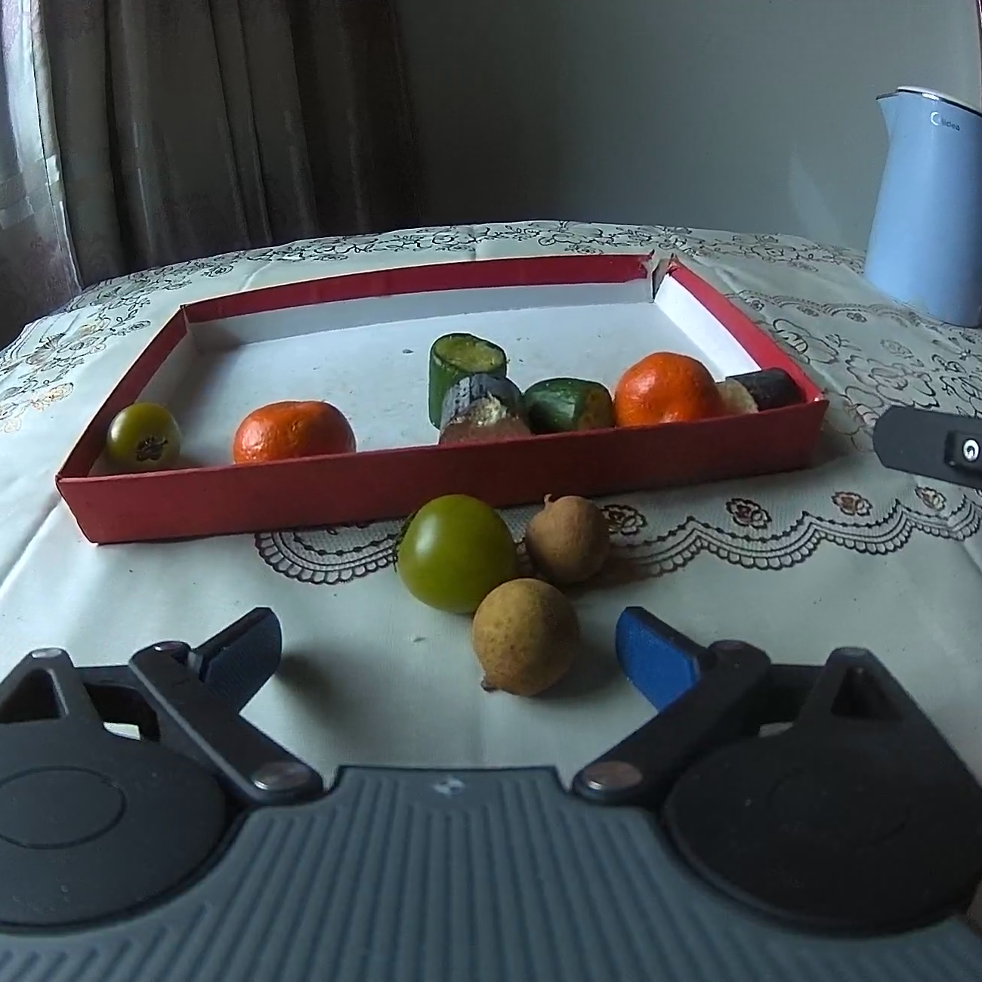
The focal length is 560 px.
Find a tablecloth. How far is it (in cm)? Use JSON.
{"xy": [86, 604], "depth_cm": 17.3}
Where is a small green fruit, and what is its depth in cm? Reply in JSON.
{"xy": [145, 432], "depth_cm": 21.0}
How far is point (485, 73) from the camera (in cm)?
97.8
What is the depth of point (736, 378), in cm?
20.3
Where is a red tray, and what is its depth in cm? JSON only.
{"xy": [388, 484], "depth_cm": 18.7}
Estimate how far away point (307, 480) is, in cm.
18.3
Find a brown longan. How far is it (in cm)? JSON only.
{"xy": [525, 636], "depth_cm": 13.3}
